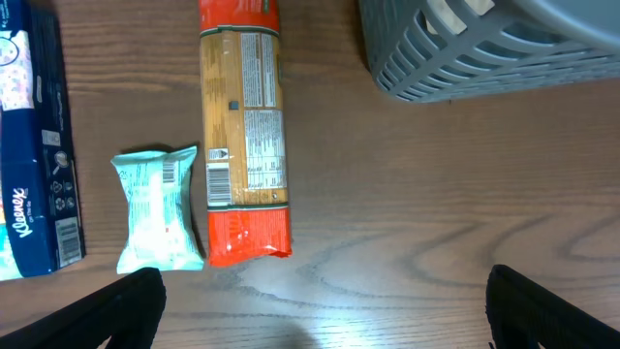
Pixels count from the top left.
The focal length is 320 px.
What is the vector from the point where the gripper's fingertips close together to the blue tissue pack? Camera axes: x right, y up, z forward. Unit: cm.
(-24.8, -2.3, 19.1)
